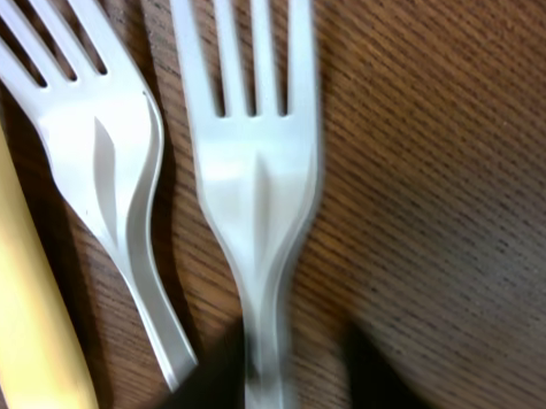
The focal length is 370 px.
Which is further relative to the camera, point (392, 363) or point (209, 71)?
point (392, 363)

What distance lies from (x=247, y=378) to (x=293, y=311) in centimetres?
2.2

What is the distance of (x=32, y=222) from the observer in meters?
0.092

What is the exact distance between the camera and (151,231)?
0.301 feet

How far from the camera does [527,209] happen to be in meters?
0.085

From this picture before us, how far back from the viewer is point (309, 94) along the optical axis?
7.8cm

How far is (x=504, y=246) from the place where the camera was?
0.088 m

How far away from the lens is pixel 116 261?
8.8 cm

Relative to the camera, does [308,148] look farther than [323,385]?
No

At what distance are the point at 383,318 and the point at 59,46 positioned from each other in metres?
0.098

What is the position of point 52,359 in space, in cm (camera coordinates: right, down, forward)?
(-5.6, 3.9, 9.7)

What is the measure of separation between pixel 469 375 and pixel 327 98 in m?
0.086

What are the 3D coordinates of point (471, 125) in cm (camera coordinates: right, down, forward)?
(4.4, -1.8, 8.0)

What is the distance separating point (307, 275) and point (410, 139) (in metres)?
0.041

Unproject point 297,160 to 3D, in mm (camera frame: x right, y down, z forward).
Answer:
(5, -10, 80)

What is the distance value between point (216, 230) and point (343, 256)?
0.031 m

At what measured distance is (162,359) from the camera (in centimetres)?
10.0

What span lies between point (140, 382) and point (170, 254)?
0.042m

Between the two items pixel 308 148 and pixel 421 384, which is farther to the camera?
pixel 421 384

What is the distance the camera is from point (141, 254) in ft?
0.295

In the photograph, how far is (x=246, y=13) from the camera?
0.075 m
